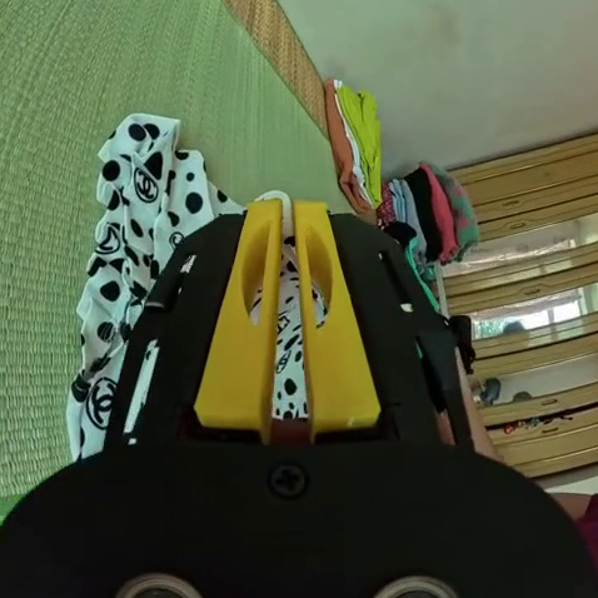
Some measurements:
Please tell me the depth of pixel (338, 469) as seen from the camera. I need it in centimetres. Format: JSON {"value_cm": 5.7}
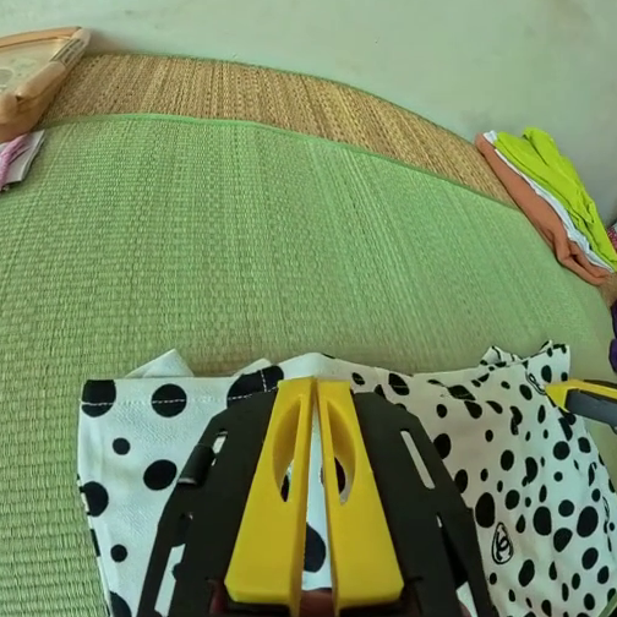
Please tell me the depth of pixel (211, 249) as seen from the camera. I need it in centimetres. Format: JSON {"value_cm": 37.0}
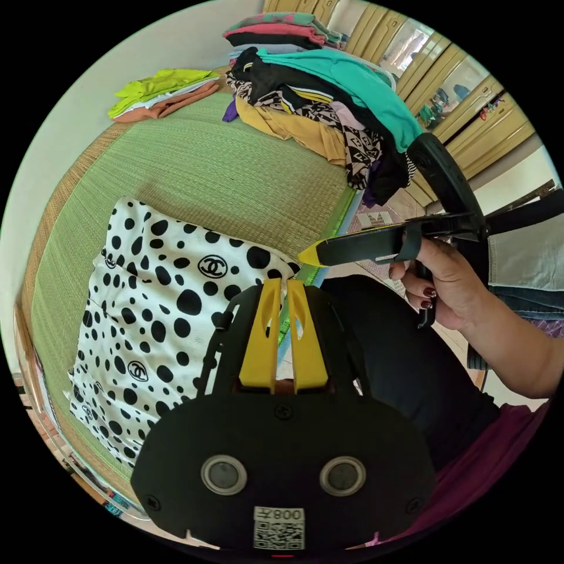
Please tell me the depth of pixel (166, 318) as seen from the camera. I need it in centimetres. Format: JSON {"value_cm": 22.2}
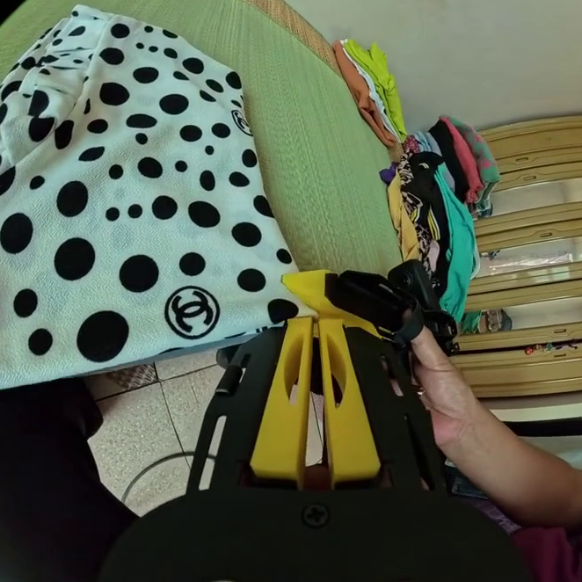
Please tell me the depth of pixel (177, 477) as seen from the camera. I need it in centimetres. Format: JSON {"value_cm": 67.1}
